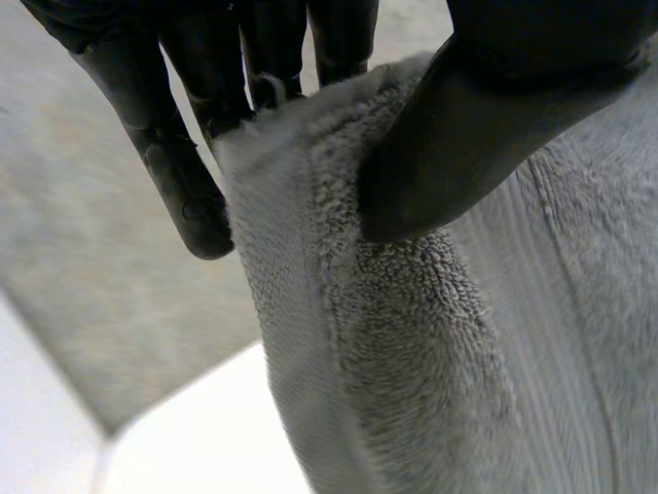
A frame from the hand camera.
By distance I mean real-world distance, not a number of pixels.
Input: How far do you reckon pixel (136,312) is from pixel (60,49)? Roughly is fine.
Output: About 15 inches.
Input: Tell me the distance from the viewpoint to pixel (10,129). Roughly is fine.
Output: About 21 inches.
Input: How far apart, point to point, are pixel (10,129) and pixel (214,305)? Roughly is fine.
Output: About 15 inches.
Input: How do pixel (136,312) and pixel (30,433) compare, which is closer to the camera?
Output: Pixel (30,433).
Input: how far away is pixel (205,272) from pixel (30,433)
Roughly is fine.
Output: About 12 inches.
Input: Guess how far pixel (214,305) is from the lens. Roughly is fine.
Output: About 26 inches.
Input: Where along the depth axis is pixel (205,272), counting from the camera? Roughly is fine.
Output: About 26 inches.
